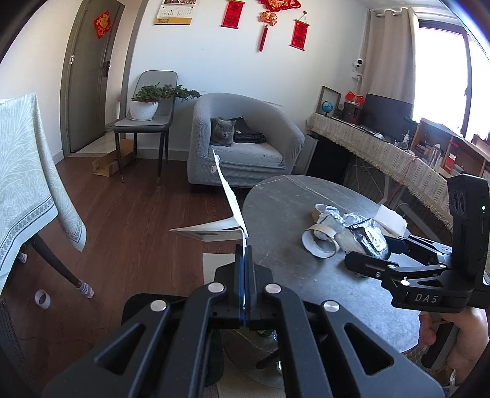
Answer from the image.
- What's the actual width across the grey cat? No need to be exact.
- Looks like 13 centimeters.
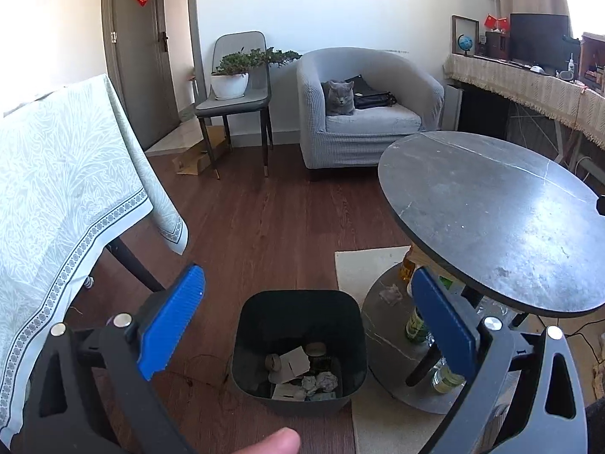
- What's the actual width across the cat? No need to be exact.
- Looks like 12 centimeters.
